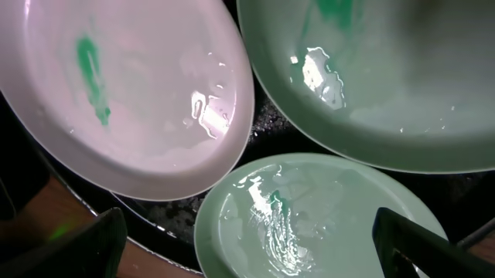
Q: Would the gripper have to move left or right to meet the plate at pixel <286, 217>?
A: right
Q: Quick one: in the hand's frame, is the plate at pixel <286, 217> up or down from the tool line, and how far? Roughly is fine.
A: 0.07 metres down
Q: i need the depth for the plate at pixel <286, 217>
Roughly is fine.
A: approximately 0.20 metres
